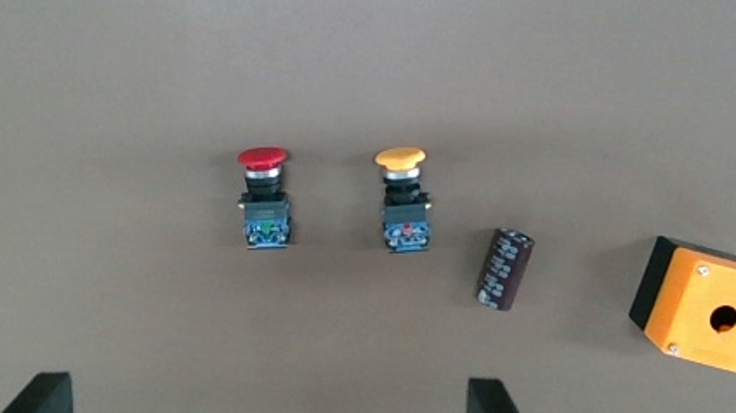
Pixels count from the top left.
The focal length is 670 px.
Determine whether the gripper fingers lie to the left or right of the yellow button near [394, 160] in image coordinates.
left

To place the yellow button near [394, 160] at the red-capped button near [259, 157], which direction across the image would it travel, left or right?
left

